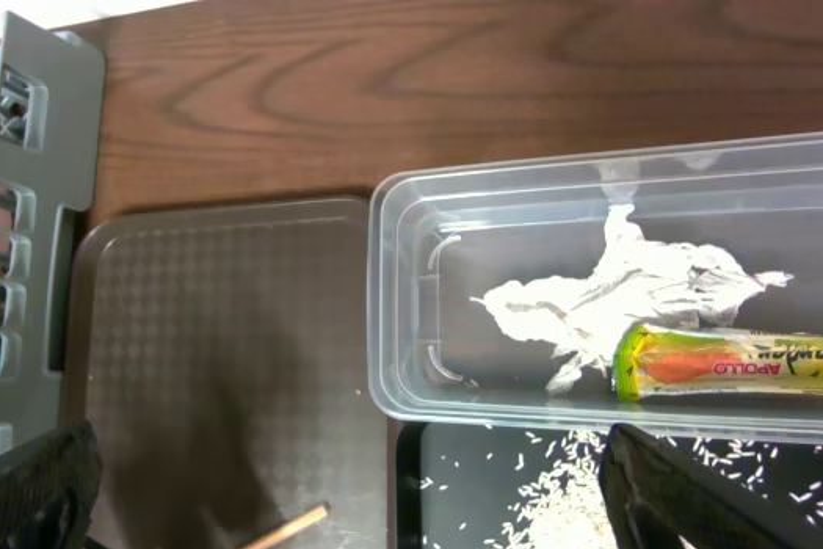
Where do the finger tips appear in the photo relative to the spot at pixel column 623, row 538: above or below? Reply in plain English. The finger tips appear above the spot at pixel column 623, row 538 in the photo.
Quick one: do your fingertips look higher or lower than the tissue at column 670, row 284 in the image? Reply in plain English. The fingertips are lower in the image.
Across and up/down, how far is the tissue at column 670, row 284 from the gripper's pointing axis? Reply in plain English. The in-plane displacement from the gripper axis to the tissue at column 670, row 284 amounts to 190 millimetres right and 54 millimetres down.
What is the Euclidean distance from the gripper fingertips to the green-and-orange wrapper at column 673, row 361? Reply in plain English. Distance is 268 millimetres.
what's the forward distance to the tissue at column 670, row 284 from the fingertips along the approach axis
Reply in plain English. Roughly 197 millimetres ahead of the tips.
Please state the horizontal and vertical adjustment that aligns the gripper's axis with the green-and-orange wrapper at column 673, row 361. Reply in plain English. Move the gripper 186 millimetres right and 90 millimetres down.
